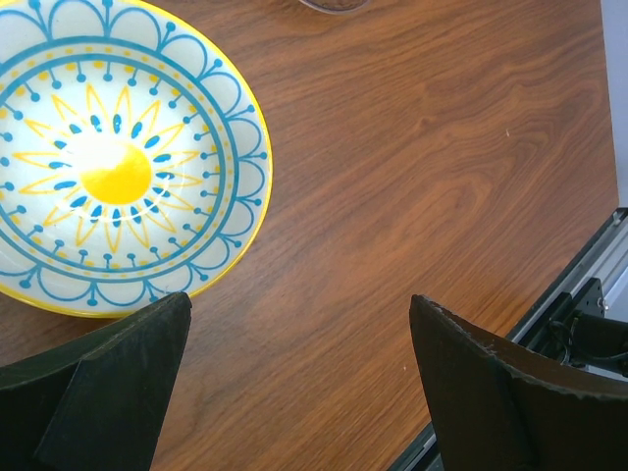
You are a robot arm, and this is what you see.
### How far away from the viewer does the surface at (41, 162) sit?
About 161 mm

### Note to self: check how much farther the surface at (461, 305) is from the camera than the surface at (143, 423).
About 257 mm

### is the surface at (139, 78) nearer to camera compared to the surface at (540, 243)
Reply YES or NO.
YES

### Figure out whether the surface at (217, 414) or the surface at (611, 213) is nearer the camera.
The surface at (217, 414)

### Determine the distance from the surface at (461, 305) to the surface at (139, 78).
About 321 mm

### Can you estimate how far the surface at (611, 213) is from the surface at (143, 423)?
About 687 mm

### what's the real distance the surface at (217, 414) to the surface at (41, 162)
About 163 mm

